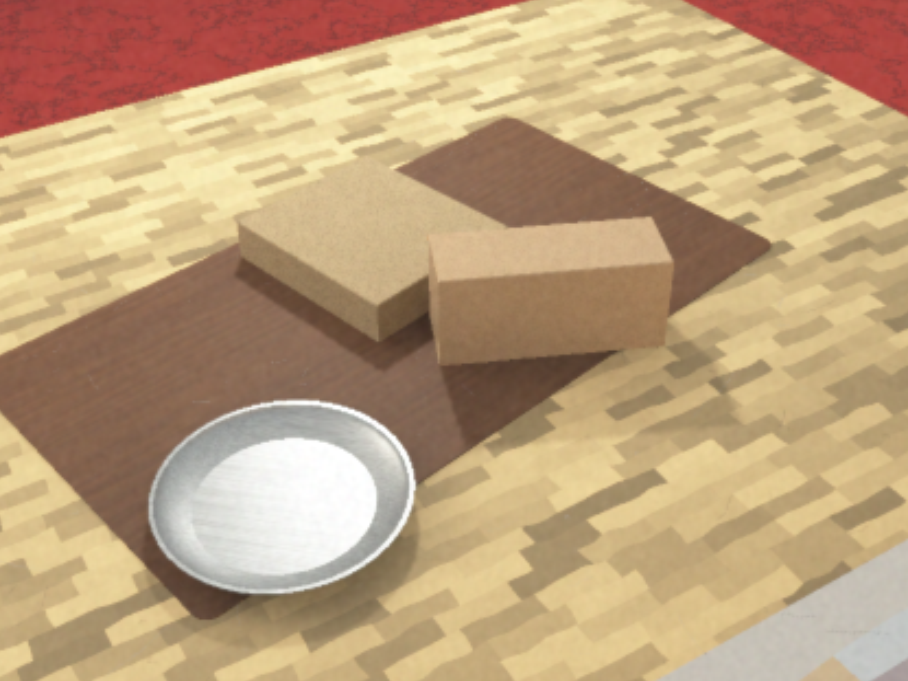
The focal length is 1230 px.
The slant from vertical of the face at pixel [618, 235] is 90 degrees.
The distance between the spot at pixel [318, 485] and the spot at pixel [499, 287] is 154 mm.
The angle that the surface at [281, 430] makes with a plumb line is 69 degrees.
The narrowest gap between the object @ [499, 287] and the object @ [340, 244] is 4 mm.
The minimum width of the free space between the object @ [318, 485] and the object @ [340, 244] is 74 mm.
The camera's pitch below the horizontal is 39 degrees.
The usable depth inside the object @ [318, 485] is 10 mm.
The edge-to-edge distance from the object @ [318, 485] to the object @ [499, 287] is 71 mm.
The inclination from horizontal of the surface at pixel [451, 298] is 90 degrees.
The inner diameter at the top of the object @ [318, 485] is 132 mm.
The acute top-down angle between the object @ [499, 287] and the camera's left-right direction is 8 degrees.
